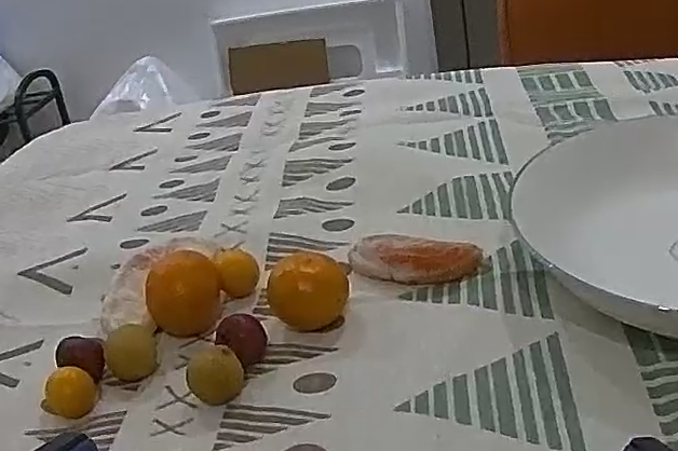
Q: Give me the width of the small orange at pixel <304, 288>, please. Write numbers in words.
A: Four centimetres
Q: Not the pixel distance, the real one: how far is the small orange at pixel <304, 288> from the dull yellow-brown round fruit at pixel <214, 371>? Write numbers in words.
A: Six centimetres
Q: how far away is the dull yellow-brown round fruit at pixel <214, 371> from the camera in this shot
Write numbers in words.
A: Thirty-four centimetres
